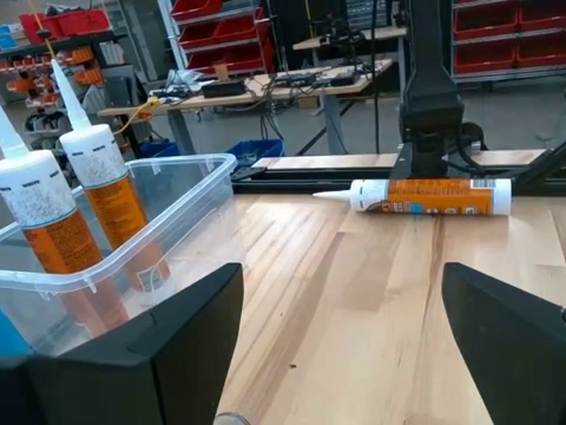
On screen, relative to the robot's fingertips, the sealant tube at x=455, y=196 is higher.
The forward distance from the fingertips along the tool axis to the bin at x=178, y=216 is 22.8cm.
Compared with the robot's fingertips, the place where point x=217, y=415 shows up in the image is lower.
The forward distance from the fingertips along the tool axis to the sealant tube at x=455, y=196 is 39.2cm.
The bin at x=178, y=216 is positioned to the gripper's left.
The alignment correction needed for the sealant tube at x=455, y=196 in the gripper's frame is 18.2cm to the right and 9.4cm down.
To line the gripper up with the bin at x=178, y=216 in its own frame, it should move 13.1cm to the left and 6.3cm down.
